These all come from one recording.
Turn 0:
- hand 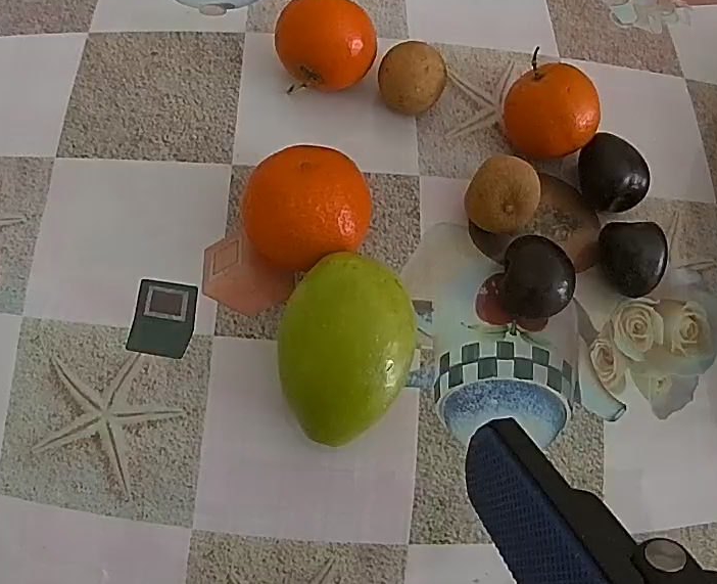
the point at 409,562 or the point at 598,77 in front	the point at 409,562
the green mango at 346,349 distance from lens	0.164 metres
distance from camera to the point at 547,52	0.241 metres
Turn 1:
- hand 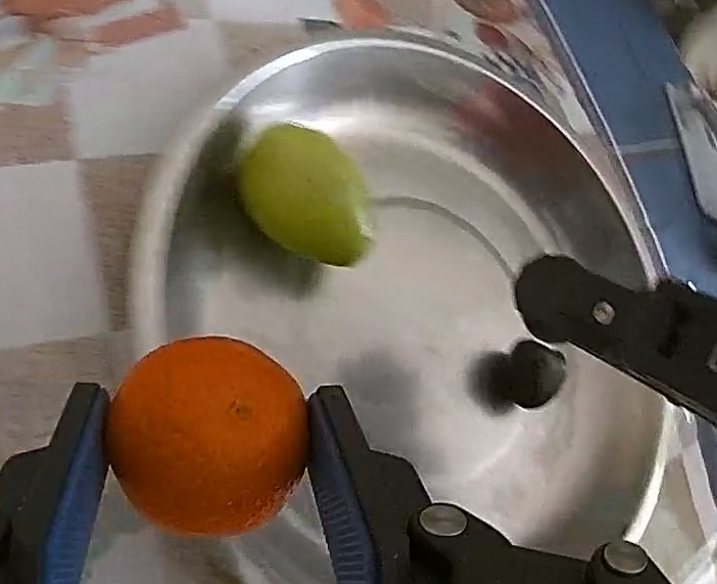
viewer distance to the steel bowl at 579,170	0.274 metres
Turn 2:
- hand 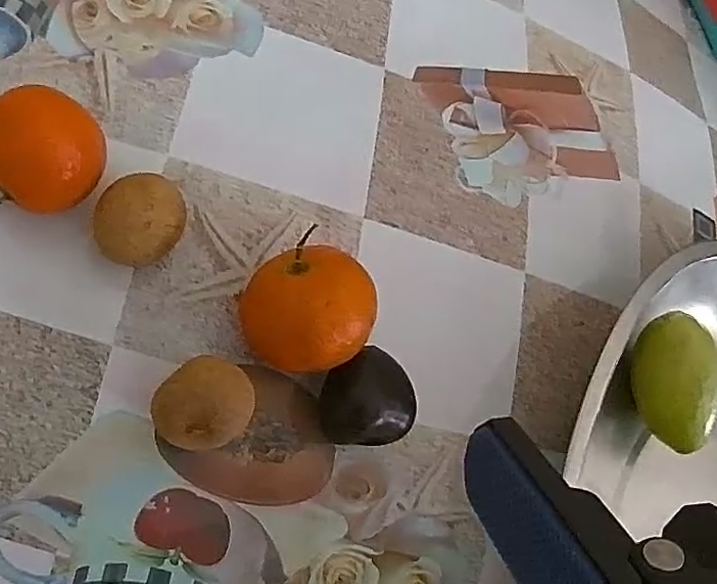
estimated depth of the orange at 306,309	0.156 metres
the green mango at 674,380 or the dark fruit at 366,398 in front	the dark fruit
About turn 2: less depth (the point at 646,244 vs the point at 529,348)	the point at 529,348
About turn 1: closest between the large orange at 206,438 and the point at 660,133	the large orange at 206,438
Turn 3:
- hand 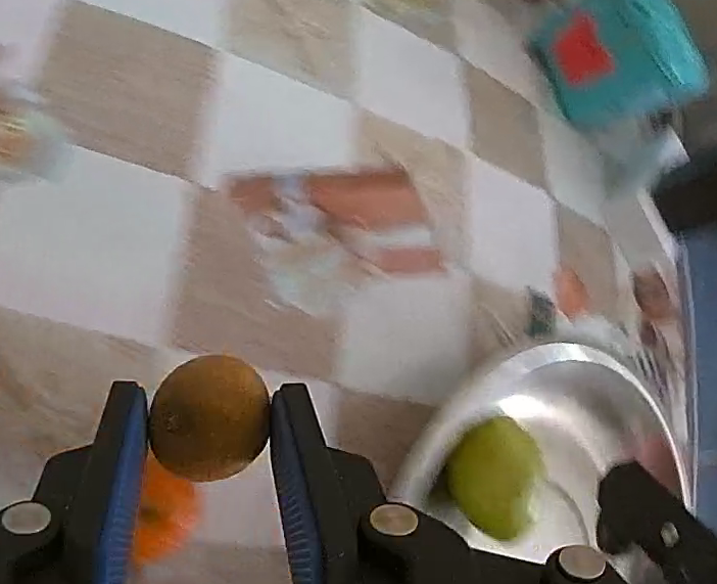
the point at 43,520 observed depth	0.071 metres
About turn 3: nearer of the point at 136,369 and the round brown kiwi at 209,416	the round brown kiwi at 209,416
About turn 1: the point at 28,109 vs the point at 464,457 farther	the point at 464,457
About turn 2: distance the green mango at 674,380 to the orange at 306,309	0.143 metres
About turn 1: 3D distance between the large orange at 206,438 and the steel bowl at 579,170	0.229 metres
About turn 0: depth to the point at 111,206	0.201 metres
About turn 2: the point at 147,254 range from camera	0.157 metres
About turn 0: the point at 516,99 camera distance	0.206 metres
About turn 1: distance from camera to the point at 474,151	0.273 metres
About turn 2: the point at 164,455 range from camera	0.161 metres
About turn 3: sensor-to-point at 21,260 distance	0.173 metres
